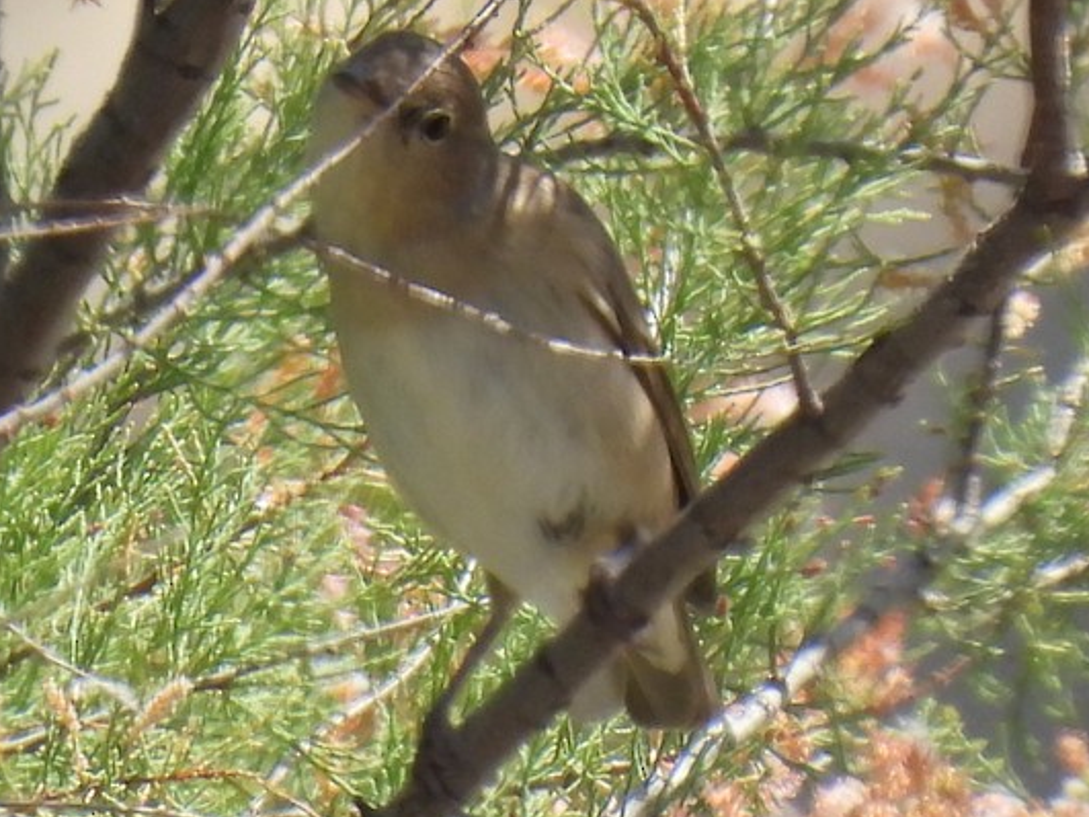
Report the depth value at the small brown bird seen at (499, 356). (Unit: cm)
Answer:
It's 64.1 cm away.
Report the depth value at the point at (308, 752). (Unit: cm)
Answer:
It's 60.4 cm away.
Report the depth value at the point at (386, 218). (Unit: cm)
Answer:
It's 64.4 cm away.
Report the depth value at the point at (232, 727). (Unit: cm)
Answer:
It's 60.5 cm away.
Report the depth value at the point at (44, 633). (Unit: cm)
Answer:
It's 58.7 cm away.
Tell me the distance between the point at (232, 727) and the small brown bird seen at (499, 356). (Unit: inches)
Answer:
Looks like 3.0 in.
